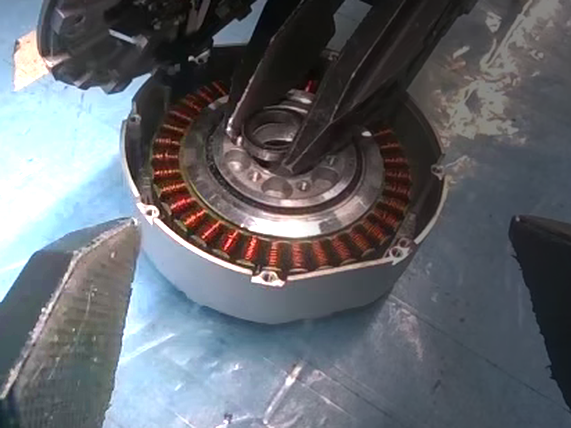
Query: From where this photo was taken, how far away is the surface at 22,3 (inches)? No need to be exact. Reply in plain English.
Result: That's 9 in.
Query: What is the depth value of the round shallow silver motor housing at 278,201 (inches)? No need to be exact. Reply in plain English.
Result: That's 6 in.
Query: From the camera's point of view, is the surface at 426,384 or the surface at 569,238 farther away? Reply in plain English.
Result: The surface at 426,384, I'd say.
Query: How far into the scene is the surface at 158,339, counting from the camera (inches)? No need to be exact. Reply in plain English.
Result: Roughly 6 in from the viewpoint.
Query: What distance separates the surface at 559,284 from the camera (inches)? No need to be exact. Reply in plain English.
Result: The camera is 3 in from the surface at 559,284.
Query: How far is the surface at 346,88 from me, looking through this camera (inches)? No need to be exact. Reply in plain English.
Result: Maybe 5 in.
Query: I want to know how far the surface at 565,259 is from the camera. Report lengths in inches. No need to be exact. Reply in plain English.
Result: It's roughly 3 in from the lens.
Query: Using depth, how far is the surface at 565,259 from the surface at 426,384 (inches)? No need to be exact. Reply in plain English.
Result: 3 in or so.
